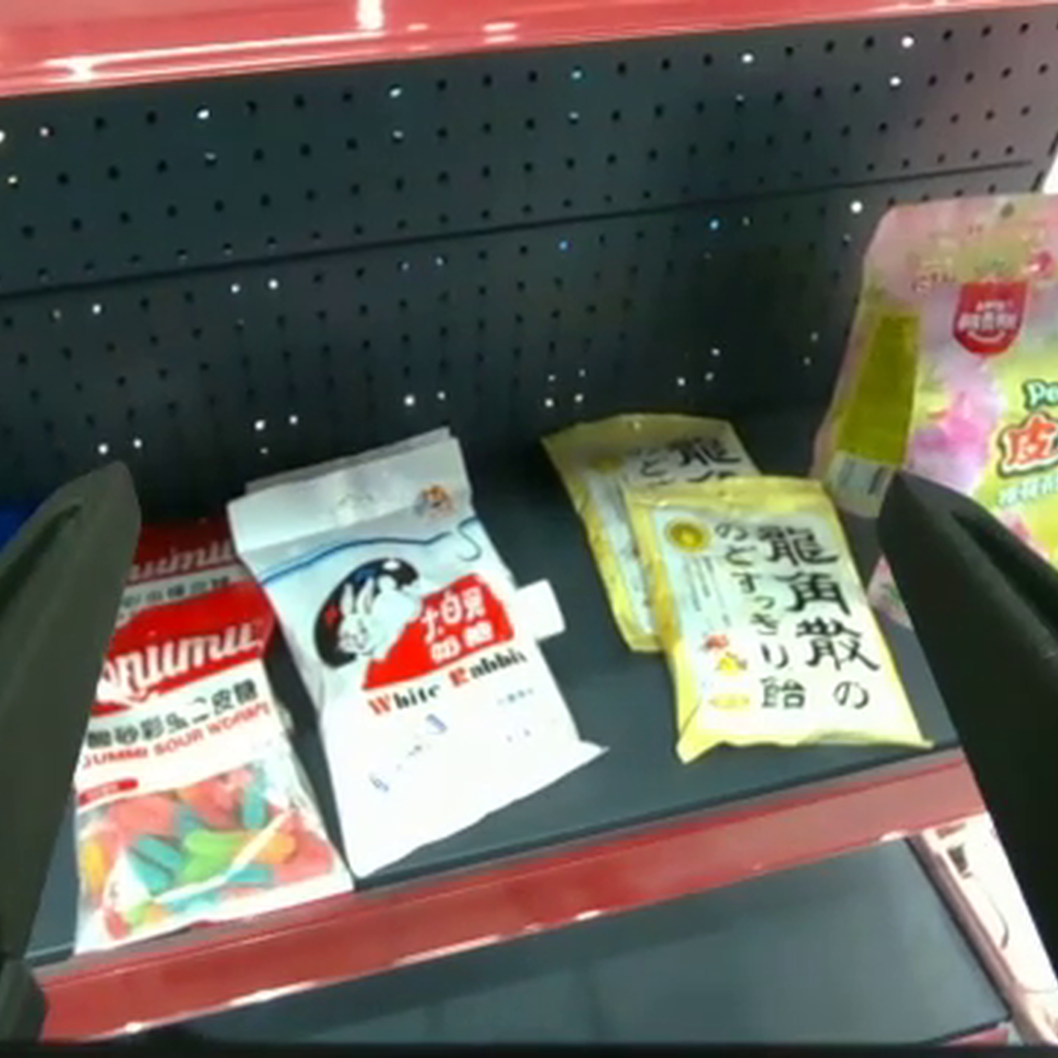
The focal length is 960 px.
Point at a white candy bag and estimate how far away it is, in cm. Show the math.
Location: (362, 542)
Opposite edges: (321, 477), (479, 818)
Span in the image = sqrt((479 - 321)^2 + (818 - 477)^2) = 376 px
Real span: about 21.3 cm
Depth = focal length * real span / span in the image = 960 * 21.3 / 376 = 54.4 cm
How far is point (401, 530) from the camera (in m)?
0.555
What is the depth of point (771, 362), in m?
0.693
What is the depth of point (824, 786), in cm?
50.2
